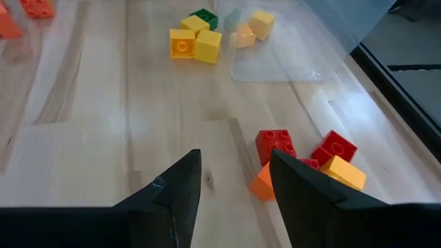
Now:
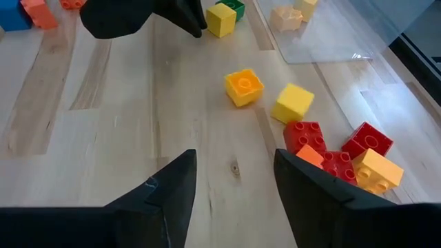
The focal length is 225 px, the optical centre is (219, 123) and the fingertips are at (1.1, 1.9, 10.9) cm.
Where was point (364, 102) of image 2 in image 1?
[331, 111]
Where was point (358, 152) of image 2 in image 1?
[326, 159]
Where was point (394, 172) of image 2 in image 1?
[358, 177]
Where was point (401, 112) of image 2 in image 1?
[365, 120]
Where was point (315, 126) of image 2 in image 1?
[284, 134]
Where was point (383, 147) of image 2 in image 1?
[348, 154]
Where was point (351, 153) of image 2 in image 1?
[320, 161]
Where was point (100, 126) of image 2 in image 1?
[68, 141]
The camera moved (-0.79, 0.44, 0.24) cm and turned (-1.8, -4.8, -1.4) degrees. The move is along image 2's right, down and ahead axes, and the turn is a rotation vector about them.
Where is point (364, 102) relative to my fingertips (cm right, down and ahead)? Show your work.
Same point in image 1: (331, 111)
Lens distortion: small
With the camera's turn undone = (331, 111) rotated by (1.8, 4.8, 1.4) degrees = (356, 106)
Parallax in x = 356 - 364 = -8 px, too small to triangulate
Estimated depth: about 27.4 cm
Right of the camera: about 17.8 cm
Down from the camera: about -2.5 cm
Offset = (right, down, depth) - fingertips = (17.8, -2.5, 27.4) - (1.1, 1.9, 10.9) = (16.7, -4.4, 16.5) cm
Between the fingers? no
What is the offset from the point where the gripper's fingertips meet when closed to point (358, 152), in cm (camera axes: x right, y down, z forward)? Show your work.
Same point in image 1: (326, 159)
Lens distortion: small
With the camera's turn undone = (326, 159) rotated by (1.8, 4.8, 1.4) degrees = (349, 156)
Parallax in x = 349 - 358 = -9 px, too small to triangulate
Estimated depth: about 21.4 cm
Right of the camera: about 13.4 cm
Down from the camera: about 2.8 cm
Offset = (right, down, depth) - fingertips = (13.4, 2.8, 21.4) - (1.1, 1.9, 10.9) = (12.3, 0.9, 10.5) cm
Between the fingers? no
